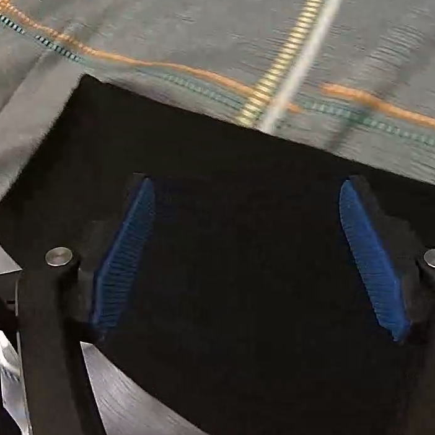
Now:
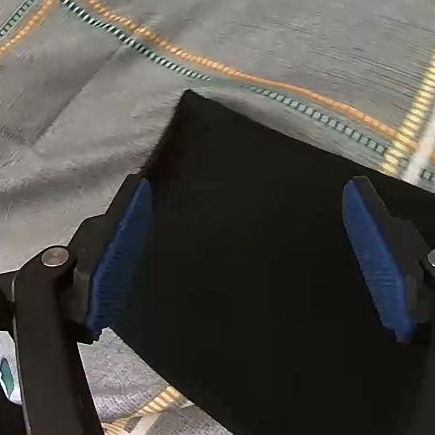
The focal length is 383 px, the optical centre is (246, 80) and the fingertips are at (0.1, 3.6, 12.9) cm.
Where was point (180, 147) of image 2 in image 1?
[74, 118]
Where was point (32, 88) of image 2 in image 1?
out of view
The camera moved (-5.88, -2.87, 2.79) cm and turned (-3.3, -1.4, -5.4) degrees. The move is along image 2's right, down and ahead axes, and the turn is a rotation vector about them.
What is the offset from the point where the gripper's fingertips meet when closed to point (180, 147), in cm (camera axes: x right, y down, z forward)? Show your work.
Same point in image 1: (74, 118)
Lens distortion: too large to triangulate
Depth by eye ≈ 16.4 cm
Right of the camera = (x − centre x) × depth / focal length = (180 − 246) × 16.4 / 383 = -2.8 cm
Down from the camera = (y − centre y) × depth / focal length = (147 − 80) × 16.4 / 383 = 2.9 cm
Offset = (right, down, depth) − fingertips = (-2.8, 2.9, 16.4) − (0.1, 3.6, 12.9) = (-2.9, -0.7, 3.5) cm
Between the fingers? no
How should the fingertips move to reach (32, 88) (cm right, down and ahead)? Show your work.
Same point in image 1: out of view, so can't triangulate
Depth by eye ≈ 19.9 cm
Right of the camera ≈ -12.5 cm
Down from the camera ≈ 0.5 cm
Offset = (right, down, depth) − fingertips = (-12.5, 0.5, 19.9) − (0.1, 3.6, 12.9) = (-12.6, -3.1, 7.0) cm
Between the fingers? no
